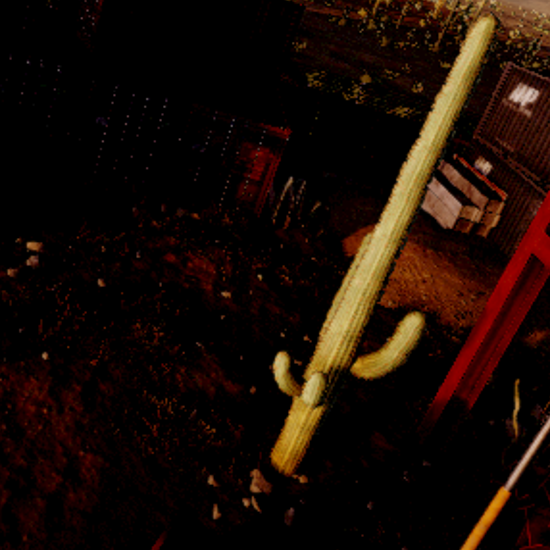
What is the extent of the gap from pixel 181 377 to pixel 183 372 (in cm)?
14

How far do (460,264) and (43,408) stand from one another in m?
11.8

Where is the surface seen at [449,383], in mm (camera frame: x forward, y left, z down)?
(10523, -2508, 1535)

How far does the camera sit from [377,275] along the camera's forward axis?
7708 millimetres

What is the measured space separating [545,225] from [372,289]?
113 inches

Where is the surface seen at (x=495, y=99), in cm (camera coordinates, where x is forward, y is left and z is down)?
(2082, -689, -578)

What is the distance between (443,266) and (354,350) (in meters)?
9.03

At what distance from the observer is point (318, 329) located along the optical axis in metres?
12.9

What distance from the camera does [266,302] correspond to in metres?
12.8

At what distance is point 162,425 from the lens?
866 cm

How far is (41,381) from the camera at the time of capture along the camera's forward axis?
856 cm

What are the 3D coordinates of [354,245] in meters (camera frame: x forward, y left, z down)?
(16.78, -1.93, -0.88)

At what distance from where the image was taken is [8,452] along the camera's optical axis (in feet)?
24.9

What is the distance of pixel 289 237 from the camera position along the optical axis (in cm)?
1584

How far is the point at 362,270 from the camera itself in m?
7.76

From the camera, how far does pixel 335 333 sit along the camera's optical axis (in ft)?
26.7
